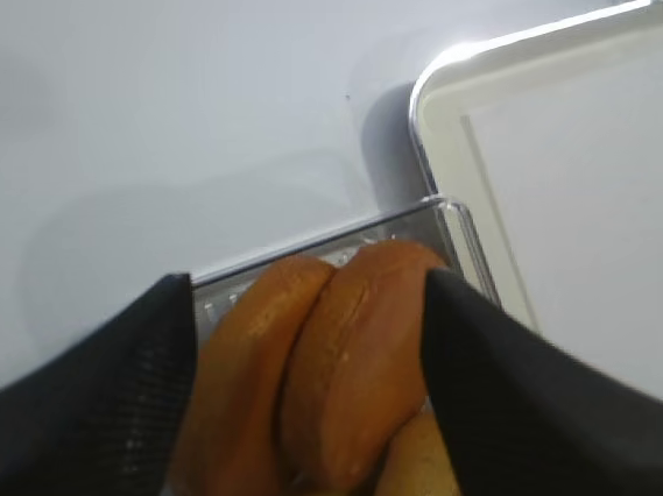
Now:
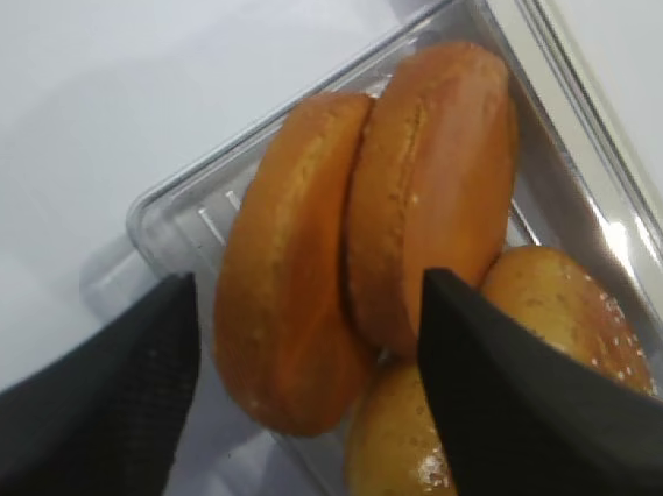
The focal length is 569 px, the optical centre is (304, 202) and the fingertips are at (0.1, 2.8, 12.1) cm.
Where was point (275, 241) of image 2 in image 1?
[233, 363]
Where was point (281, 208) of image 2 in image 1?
[243, 340]
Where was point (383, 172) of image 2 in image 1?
[326, 331]
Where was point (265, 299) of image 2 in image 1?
[215, 407]
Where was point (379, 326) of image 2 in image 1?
[298, 450]
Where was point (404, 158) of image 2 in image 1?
[344, 324]
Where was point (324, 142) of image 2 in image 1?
[288, 297]
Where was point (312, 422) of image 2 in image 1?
out of view
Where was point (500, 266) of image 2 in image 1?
[412, 424]
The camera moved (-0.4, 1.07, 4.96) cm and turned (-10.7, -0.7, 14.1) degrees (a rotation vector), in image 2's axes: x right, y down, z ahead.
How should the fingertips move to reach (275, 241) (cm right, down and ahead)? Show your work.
Match in image 1: (233, 363)
Lens distortion: small
Corrected for the turn = (233, 363) rotated by (10.7, 0.7, -14.1) degrees = (270, 265)
Disparity in y = 265 − 241 = 24 px
Pixels from centre = 265 − 202 = 63 px
Depth = (focal length × move down − pixels from centre × move ahead) / disparity = (569 × 1.07 − 63 × 4.96) / 24 = (608.83 − 312.48) / 24 = 296.35 / 24 = 12.3 cm
Right of the camera = (x − centre x) × depth / focal length = (275 − 304) × 12.3 / 569 = -0.6 cm
Down from the camera = (y − centre y) × depth / focal length = (241 − 202) × 12.3 / 569 = 0.8 cm
From the fingertips = (right, down, depth) − fingertips = (-0.6, 0.8, 12.3) − (0.1, 2.8, 12.1) = (-0.7, -2.0, 0.2) cm
Would closing now pinch that exact spot? maybe
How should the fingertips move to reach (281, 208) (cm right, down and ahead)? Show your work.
Match in image 1: (243, 340)
Lens distortion: small
Corrected for the turn = (243, 340) rotated by (10.7, 0.7, -14.1) degrees = (273, 242)
Disparity in y = 242 − 208 = 34 px
Pixels from centre = 242 − 202 = 40 px
Depth = (focal length × move down − pixels from centre × move ahead) / disparity = (569 × 1.07 − 40 × 4.96) / 34 = (608.83 − 198.4) / 34 = 410.43 / 34 = 12.1 cm
Right of the camera = (x − centre x) × depth / focal length = (281 − 304) × 12.1 / 569 = -0.5 cm
Down from the camera = (y − centre y) × depth / focal length = (208 − 202) × 12.1 / 569 = 0.1 cm
From the fingertips = (right, down, depth) − fingertips = (-0.5, 0.1, 12.1) − (0.1, 2.8, 12.1) = (-0.6, -2.7, 0.0) cm
Would closing now pinch that exact spot? no
